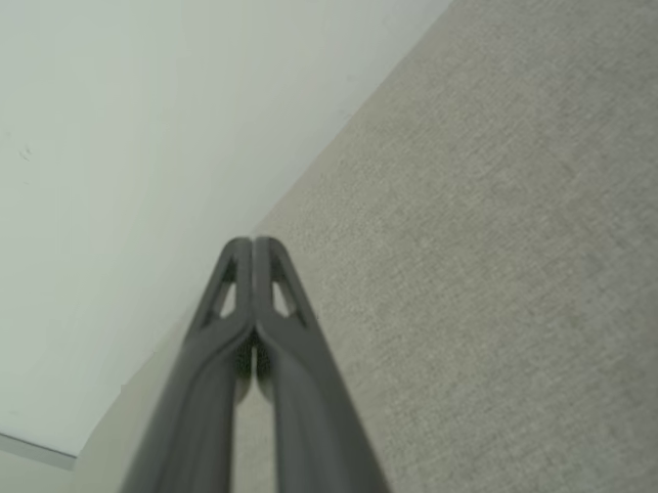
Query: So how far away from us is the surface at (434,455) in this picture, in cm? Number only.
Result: 20.3
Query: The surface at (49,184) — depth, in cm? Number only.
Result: 62.2
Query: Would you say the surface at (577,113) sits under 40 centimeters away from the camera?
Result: yep
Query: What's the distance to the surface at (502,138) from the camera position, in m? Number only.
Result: 0.251
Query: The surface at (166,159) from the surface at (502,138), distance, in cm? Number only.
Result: 47.2
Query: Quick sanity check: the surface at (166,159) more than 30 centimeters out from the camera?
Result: yep
